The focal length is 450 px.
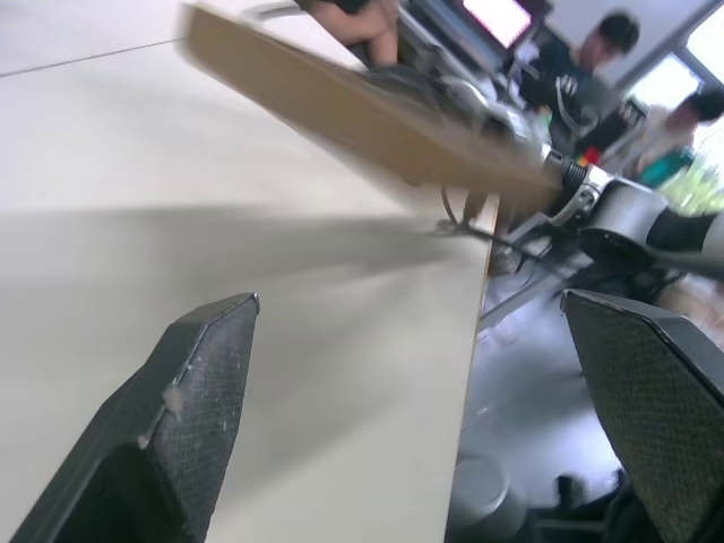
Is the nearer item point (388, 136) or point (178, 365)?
point (178, 365)

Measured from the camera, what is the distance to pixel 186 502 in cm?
6.3

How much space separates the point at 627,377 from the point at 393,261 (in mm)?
314

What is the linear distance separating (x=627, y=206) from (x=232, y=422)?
16.77 inches

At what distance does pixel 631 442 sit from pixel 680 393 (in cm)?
1.7

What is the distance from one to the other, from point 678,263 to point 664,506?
39.3 centimetres

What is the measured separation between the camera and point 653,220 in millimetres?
400

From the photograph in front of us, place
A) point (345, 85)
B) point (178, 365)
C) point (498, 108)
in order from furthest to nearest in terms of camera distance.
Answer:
point (498, 108), point (345, 85), point (178, 365)

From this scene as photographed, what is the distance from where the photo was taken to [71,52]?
1.044 feet

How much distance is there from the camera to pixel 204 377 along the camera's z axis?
7.1cm

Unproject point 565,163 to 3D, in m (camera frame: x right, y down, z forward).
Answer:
(0.186, -0.101, 0.406)

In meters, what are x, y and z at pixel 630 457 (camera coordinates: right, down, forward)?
(0.047, 0.033, 0.078)

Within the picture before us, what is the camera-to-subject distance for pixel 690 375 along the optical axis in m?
0.06

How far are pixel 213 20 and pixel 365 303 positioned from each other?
0.22 metres

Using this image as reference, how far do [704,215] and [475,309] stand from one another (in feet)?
0.68

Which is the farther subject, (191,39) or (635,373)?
(191,39)

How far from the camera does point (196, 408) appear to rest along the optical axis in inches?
2.64

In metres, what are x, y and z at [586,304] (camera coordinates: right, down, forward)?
(0.048, 0.007, 0.096)

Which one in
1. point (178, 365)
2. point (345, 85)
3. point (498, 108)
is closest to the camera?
point (178, 365)

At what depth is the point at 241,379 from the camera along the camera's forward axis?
0.09 meters

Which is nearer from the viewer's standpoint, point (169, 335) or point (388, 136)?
point (169, 335)

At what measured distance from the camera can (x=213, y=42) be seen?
0.18m

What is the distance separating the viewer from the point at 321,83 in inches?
6.42
